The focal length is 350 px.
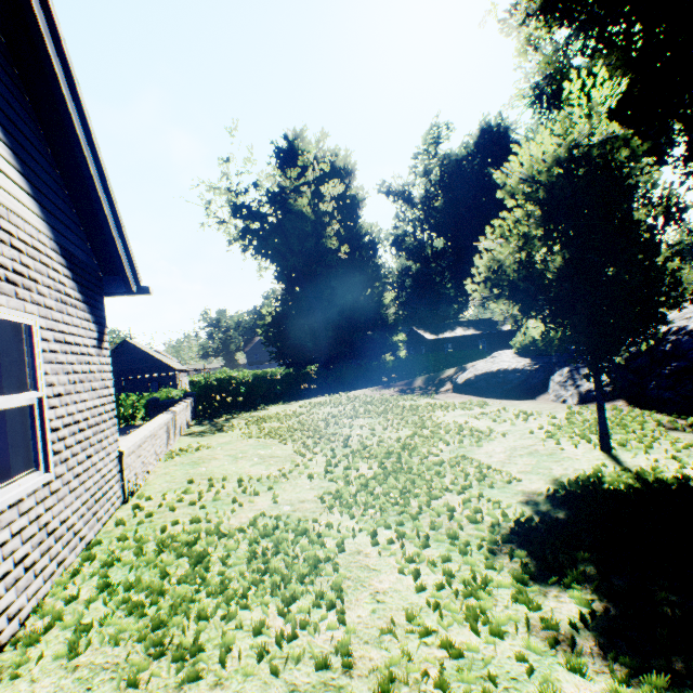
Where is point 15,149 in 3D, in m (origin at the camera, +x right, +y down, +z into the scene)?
(-3.24, -1.93, 3.39)

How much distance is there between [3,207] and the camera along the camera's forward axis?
310 cm

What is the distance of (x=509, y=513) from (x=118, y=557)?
159 inches

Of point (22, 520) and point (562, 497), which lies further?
point (562, 497)

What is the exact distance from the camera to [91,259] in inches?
199

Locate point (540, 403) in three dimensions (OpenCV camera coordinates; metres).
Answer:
(5.25, 1.54, 9.37)

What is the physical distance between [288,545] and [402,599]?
1310mm

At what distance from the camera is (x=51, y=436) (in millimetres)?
3461

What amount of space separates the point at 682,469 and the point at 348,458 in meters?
4.70

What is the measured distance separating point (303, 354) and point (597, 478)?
27.8 metres

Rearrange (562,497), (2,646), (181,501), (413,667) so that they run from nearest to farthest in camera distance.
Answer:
1. (413,667)
2. (2,646)
3. (562,497)
4. (181,501)

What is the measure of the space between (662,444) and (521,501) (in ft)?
10.1

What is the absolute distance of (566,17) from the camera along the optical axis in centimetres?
1867

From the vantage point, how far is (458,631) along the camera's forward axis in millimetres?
2322

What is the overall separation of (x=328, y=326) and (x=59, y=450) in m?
25.5

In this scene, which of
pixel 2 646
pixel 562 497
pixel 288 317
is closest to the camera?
pixel 2 646

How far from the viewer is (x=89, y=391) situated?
14.7ft

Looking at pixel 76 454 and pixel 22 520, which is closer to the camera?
pixel 22 520

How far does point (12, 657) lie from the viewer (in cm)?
239

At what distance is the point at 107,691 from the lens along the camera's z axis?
2.03 m

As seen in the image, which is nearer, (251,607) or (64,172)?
(251,607)

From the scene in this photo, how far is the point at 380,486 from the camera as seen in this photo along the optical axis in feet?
16.2

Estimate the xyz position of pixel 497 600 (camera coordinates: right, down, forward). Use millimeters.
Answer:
(1115, 1875, 2559)
